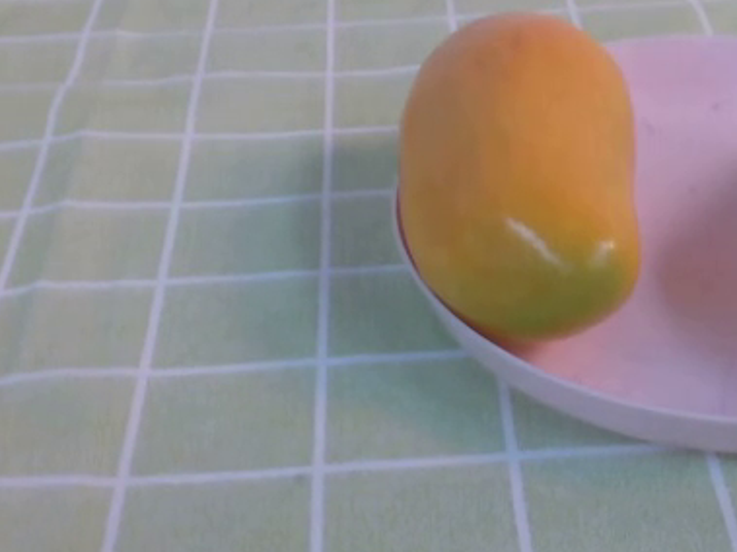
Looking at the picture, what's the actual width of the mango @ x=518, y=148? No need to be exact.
6 cm
